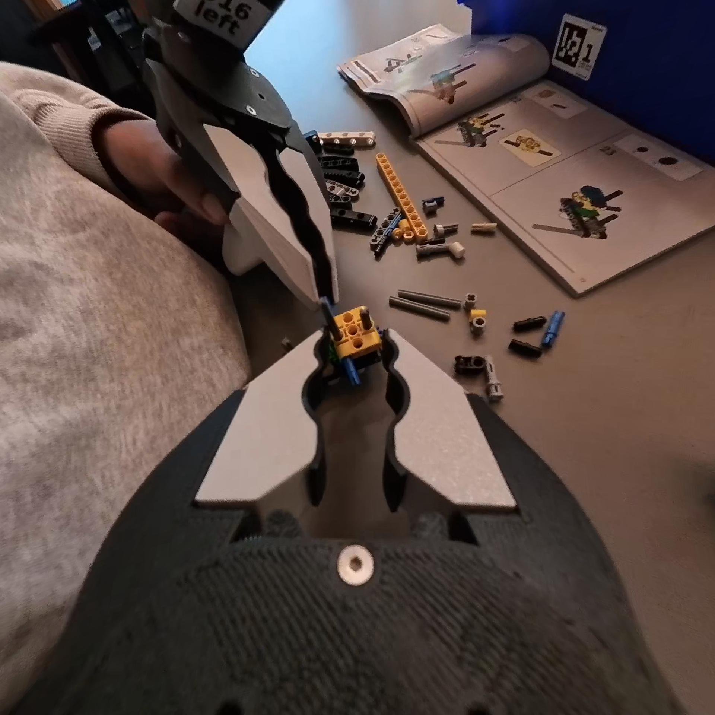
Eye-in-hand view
From this vantage point, how far off is the spot at pixel (289, 556), in centimeters? Roughly is fine. Tell me briefly. Answer: Measured from the camera, the spot at pixel (289, 556) is 5cm away.
From this vantage point, how far off is the spot at pixel (264, 337), in centimeters? Roughly is fine. Tell me briefly. Answer: Measured from the camera, the spot at pixel (264, 337) is 20cm away.
From this vantage point, how far off is the spot at pixel (463, 485), in centimeters? Roughly is fine. Tell me briefly. Answer: Measured from the camera, the spot at pixel (463, 485) is 7cm away.
From this vantage point, how far off is the spot at pixel (482, 386), in centimeters? Roughly is fine. Tell me briefly. Answer: Measured from the camera, the spot at pixel (482, 386) is 16cm away.
From this vantage point, how far off is the spot at pixel (12, 153), in centimeters? Roughly is fine. Tell me briefly. Answer: Measured from the camera, the spot at pixel (12, 153) is 16cm away.
